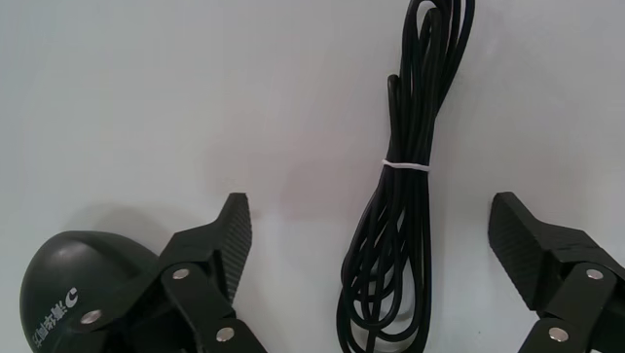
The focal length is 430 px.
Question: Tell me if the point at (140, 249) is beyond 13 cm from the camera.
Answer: yes

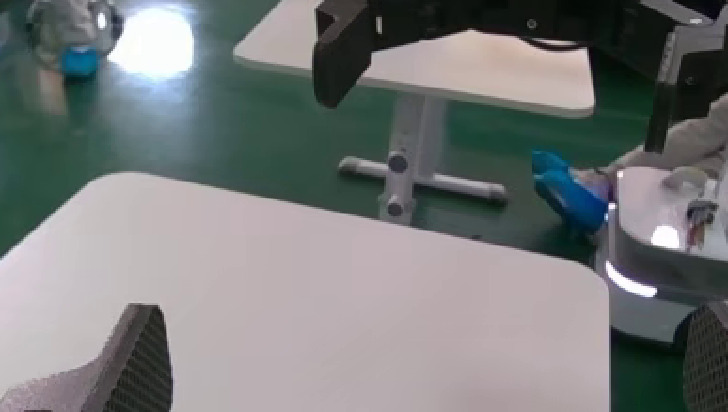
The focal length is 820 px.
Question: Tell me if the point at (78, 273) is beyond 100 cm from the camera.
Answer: no

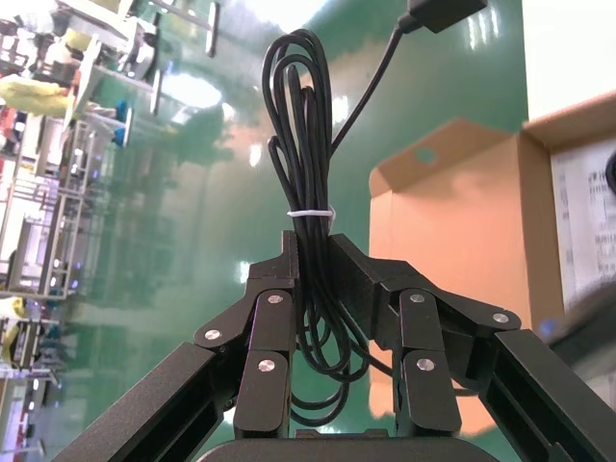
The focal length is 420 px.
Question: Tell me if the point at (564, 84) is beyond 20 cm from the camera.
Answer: yes

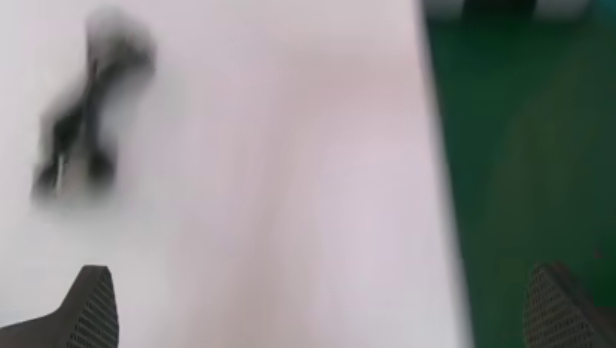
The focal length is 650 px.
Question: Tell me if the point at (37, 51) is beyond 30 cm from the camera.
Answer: yes

